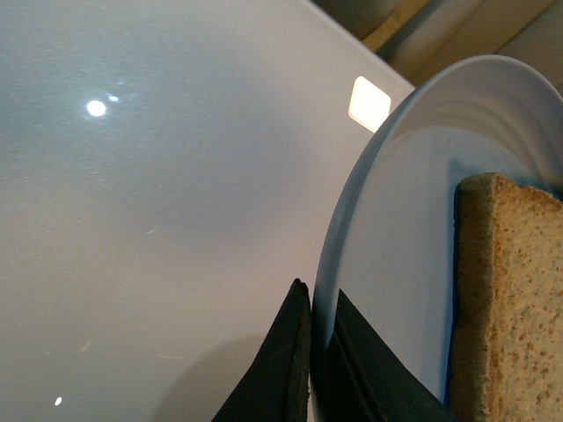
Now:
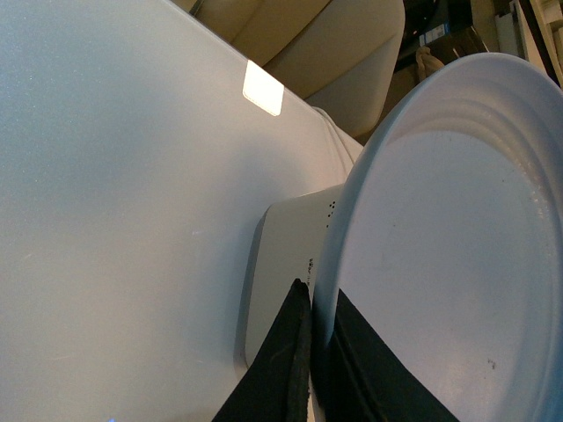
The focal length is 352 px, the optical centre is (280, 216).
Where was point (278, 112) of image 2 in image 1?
hidden
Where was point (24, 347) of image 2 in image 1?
hidden
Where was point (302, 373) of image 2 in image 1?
on the gripper
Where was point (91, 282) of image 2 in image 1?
hidden
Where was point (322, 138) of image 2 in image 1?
hidden
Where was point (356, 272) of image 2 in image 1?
moved
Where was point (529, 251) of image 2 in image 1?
out of view
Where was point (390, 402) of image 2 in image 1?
on the gripper
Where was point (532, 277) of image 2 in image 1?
out of view
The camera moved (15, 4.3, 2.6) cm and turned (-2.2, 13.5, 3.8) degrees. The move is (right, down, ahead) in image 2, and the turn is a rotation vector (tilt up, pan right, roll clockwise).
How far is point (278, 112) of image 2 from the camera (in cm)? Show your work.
Same point in image 1: hidden, so can't triangulate
Depth by eye ≈ 61.3 cm
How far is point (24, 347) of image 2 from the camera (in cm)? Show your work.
Same point in image 1: hidden, so can't triangulate
Depth by eye ≈ 30.6 cm
